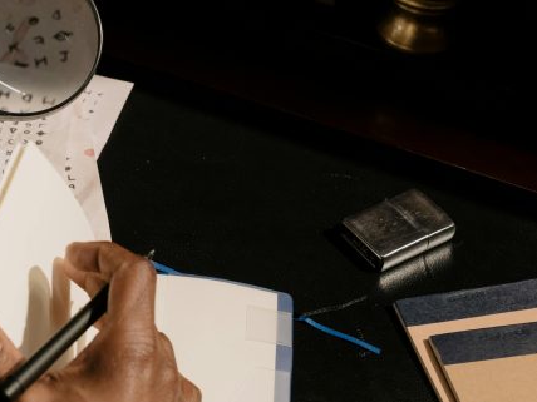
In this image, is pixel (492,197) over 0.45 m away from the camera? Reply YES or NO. YES
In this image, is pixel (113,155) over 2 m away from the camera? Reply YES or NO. NO
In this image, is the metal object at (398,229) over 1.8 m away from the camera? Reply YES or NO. NO
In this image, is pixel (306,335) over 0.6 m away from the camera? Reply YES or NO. YES
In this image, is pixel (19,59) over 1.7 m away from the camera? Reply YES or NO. NO
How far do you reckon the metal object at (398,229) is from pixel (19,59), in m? About 0.224 m, straight-line.
